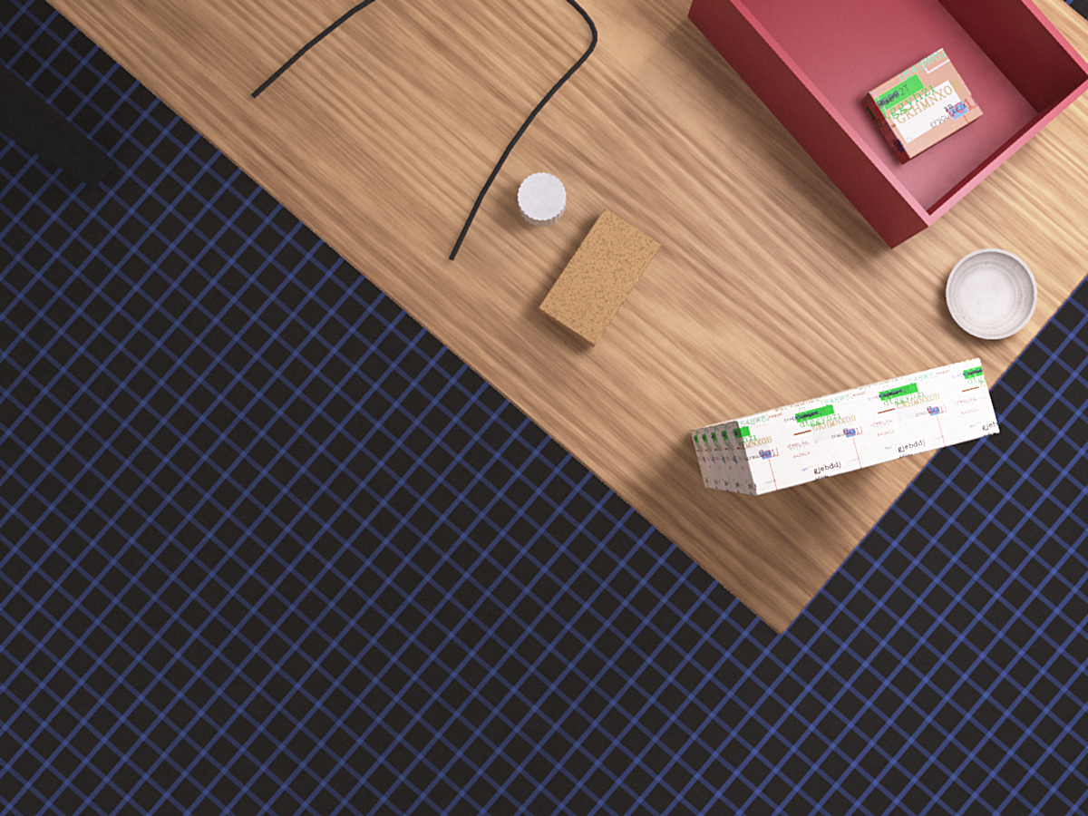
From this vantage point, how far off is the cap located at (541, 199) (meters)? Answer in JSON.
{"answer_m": 1.20}
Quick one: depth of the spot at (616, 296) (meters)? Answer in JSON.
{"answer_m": 1.20}
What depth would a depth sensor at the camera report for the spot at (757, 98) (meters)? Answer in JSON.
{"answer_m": 1.24}
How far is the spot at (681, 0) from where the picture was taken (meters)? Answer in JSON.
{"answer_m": 1.24}
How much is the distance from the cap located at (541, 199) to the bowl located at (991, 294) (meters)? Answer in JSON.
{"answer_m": 0.44}
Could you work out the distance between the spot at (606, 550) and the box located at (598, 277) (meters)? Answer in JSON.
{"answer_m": 0.95}
